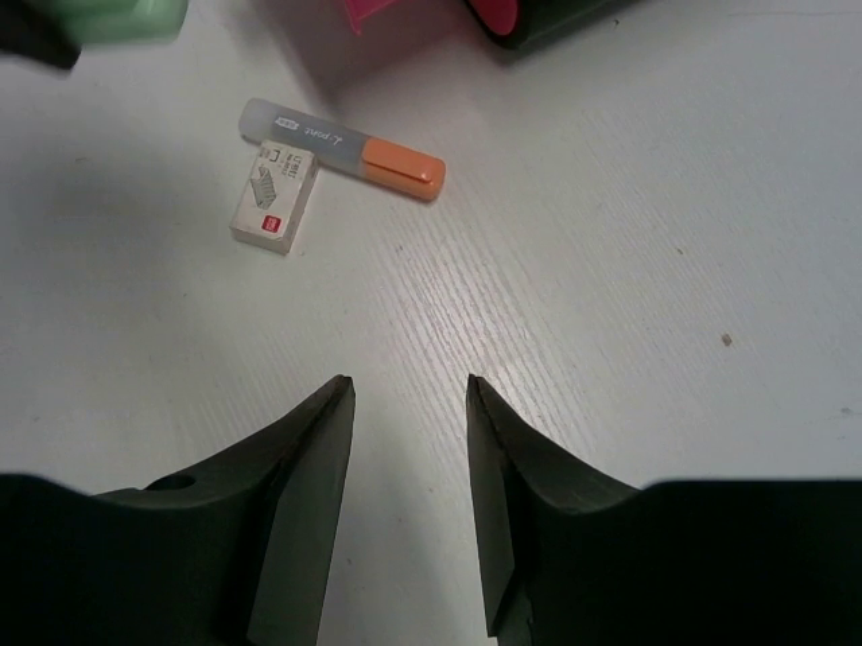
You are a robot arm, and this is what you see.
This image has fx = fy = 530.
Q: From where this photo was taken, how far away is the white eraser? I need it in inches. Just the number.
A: 10.9
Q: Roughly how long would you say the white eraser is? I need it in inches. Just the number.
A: 2.2
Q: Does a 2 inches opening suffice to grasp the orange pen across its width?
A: Yes
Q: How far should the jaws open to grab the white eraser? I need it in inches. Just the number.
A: 1.3
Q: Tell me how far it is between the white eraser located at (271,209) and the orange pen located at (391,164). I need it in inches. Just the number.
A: 2.7
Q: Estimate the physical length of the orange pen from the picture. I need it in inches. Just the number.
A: 4.7
